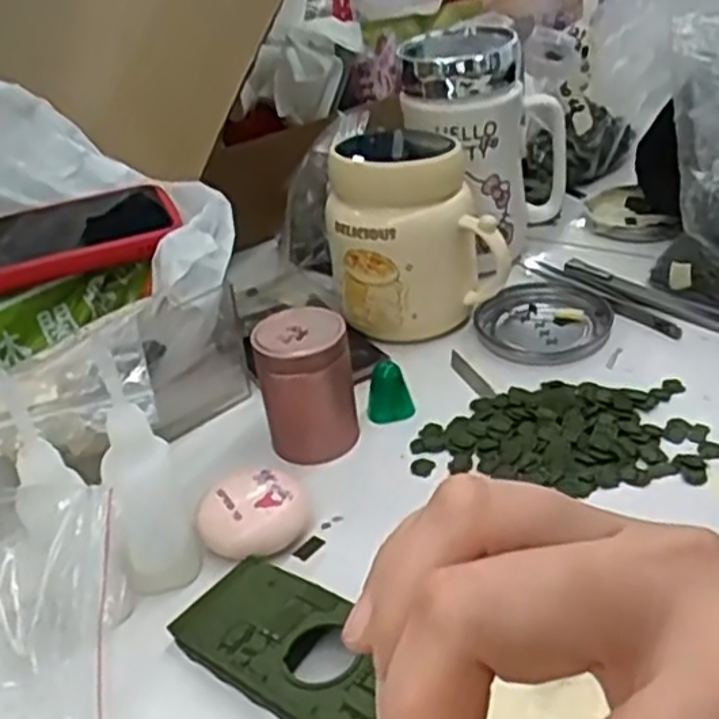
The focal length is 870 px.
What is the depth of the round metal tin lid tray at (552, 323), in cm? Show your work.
Opposite edges: (472, 321), (613, 321)
Actual size ≈ 8.5 cm
Size in pixels = 613 − 472 = 141 px
Depth = focal length × actual size ÷ size in pixels = 870 × 8.5 ÷ 141 = 52.4 cm
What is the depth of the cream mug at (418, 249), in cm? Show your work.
Opposite edges: (414, 130), (414, 343)
Actual size ≈ 12.7 cm
Size in pixels = 343 − 130 = 213 px
Depth = focal length × actual size ÷ size in pixels = 870 × 12.7 ÷ 213 = 51.9 cm
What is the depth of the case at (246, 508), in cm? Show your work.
Opposite edges: (196, 514), (311, 514)
Actual size ≈ 5.0 cm
Size in pixels = 311 − 196 = 115 px
Depth = focal length × actual size ÷ size in pixels = 870 × 5.0 ÷ 115 = 37.8 cm
